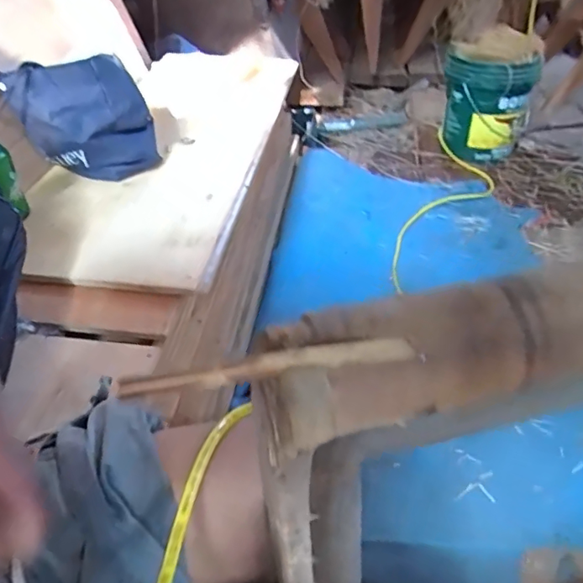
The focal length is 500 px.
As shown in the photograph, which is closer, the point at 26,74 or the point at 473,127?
the point at 26,74

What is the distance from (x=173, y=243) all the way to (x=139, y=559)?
1.695ft

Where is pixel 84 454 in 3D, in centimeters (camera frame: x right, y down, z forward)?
(-14.6, 11.5, 35.2)

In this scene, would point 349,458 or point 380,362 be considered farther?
point 349,458

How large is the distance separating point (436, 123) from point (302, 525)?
2.046 meters

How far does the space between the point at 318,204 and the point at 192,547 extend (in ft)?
4.621

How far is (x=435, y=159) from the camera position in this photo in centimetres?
181.5

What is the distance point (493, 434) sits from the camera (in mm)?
848

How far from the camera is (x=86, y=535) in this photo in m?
0.330

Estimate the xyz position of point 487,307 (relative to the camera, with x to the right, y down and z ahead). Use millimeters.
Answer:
(68, 5, 175)

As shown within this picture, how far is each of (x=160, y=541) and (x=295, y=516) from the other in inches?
5.27

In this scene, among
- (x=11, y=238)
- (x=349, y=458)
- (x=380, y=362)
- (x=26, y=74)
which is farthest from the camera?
(x=26, y=74)

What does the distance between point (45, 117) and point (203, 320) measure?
450 millimetres

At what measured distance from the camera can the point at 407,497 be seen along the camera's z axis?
30.17 inches

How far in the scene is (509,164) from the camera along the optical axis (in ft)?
5.596

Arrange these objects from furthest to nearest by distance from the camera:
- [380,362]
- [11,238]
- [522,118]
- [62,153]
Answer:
[522,118] → [62,153] → [11,238] → [380,362]

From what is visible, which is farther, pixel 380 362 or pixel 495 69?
pixel 495 69

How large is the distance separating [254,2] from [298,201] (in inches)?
23.77

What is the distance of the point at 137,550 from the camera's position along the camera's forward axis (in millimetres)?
326

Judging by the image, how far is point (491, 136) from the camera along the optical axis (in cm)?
173.3

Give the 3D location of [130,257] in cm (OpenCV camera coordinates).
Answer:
(-24.5, -5.2, 76.1)

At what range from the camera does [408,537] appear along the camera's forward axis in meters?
0.730

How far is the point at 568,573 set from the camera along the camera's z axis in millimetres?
705
